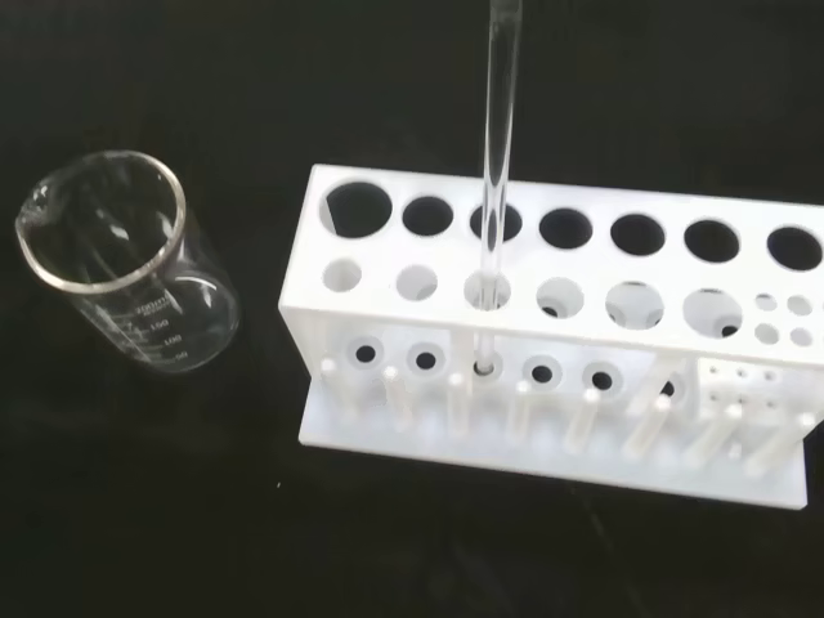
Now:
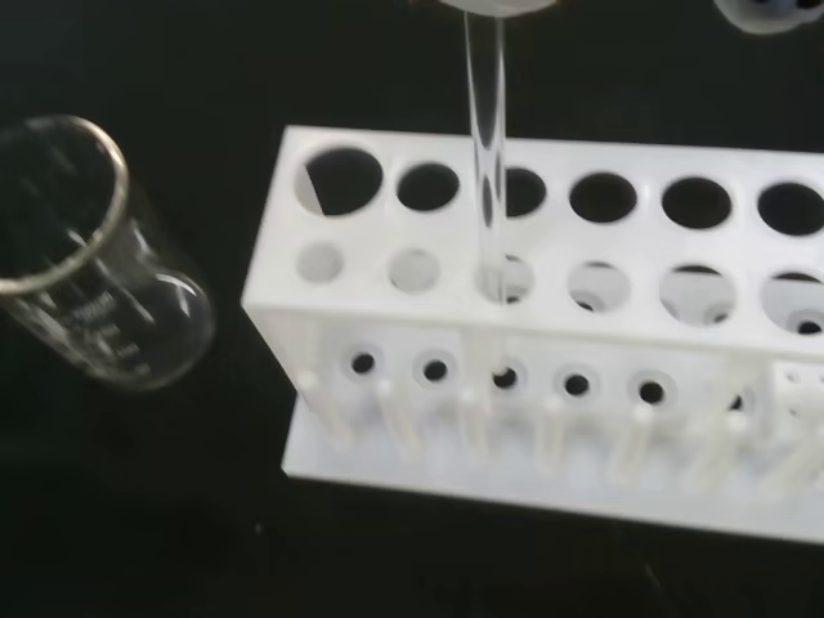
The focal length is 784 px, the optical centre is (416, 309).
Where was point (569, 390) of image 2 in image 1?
[536, 378]
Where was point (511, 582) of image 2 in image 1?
[486, 531]
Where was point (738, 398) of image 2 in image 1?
[668, 385]
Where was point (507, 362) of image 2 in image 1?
[486, 354]
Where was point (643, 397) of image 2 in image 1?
[595, 384]
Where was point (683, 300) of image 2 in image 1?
[629, 309]
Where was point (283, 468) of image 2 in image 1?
[299, 438]
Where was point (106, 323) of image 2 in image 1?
[160, 319]
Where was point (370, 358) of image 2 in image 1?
[371, 350]
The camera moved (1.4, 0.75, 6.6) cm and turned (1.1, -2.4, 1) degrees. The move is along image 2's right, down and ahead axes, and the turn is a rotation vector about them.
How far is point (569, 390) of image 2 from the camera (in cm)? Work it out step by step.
In image 1: (536, 378)
Lens distortion: small
With the camera's turn undone = (536, 378) rotated by (-1.1, 2.4, -1) degrees = (571, 391)
Parallax in x = 571 − 569 = 2 px, too small to triangulate
Depth ≈ 31.4 cm
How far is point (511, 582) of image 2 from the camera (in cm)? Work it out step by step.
In image 1: (486, 531)
Lens distortion: small
With the camera's turn undone = (486, 531) rotated by (-1.1, 2.4, -1) degrees = (524, 547)
Parallax in y = 547 − 582 = -35 px
Pixels from centre = 547 − 309 = 238 px
Depth = (focal length × move down − pixels from centre × move ahead) / parallax = (784 × 0.75 − 238 × 6.6) / (-35) = (588 − 1570.8) / (-35) = -982.8 / (-35) = 28.1 cm
